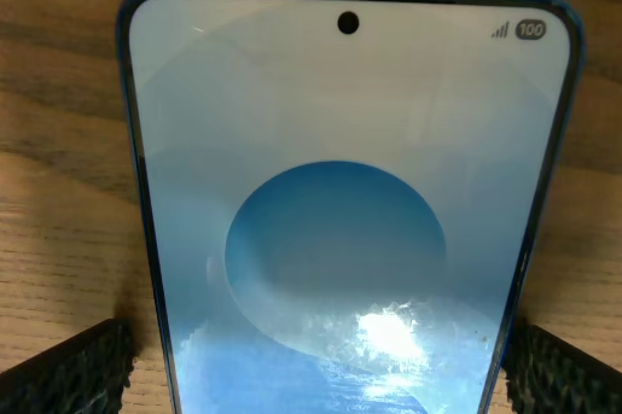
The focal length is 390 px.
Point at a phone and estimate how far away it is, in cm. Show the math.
Location: (348, 112)
Edge pixels: (141, 203), (542, 203)
Apparent size = 542 - 141 = 401 px
Actual size ≈ 7.8 cm
Distance from the camera = focal length · actual size / apparent size = 390 · 7.8 / 401 = 7.6 cm
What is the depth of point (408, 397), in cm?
9.3
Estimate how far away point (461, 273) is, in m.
0.081
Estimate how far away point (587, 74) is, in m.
0.072
